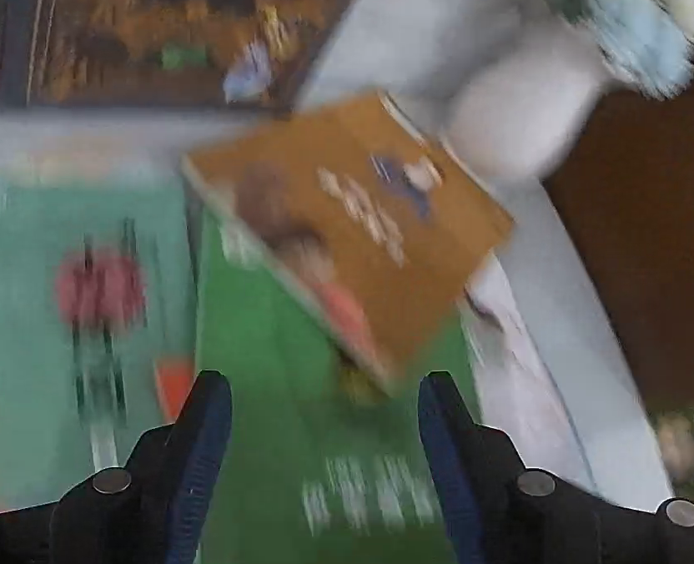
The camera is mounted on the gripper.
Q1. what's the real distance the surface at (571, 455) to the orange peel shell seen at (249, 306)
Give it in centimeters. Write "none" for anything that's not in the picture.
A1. none

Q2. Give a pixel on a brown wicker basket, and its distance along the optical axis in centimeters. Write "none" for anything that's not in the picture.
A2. none

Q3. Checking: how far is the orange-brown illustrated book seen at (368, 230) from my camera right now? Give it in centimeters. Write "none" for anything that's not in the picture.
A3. 31.1 cm

